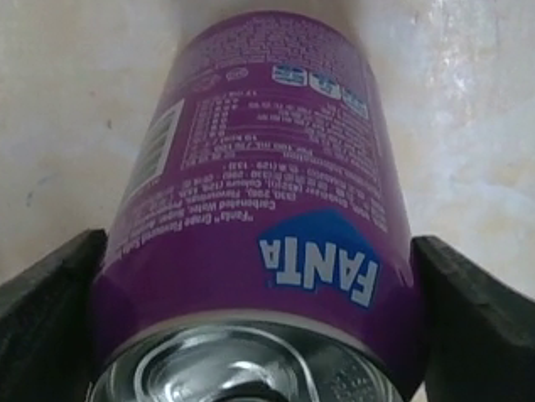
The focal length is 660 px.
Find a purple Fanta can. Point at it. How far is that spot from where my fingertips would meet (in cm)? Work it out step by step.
Where the fingertips would meet: pixel (261, 234), depth ≈ 14.9 cm
Purple Fanta can: pixel (257, 308), depth ≈ 9.6 cm
Ahead = object depth - fingertip depth = 9.6 - 14.9 = -5.3 cm
Right of the fingertips ≈ 0.1 cm
Down from the fingertips ≈ 0.4 cm
Distance = √(ahead² + right² + down²) = √((-5.3)² + 0.1² + 0.4²) = 5.3 cm
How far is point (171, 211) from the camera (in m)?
0.11
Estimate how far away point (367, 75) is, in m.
0.19
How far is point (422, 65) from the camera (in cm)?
20.0
